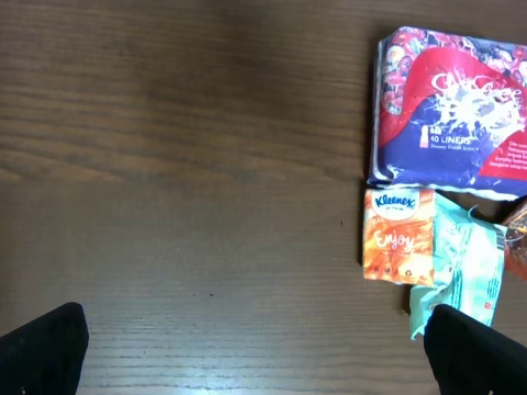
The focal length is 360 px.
1. Assuming the axes x forward, y left, z up, what is the location of the purple liner pack in meters relative to the camera?
0.264, -0.149, 0.065
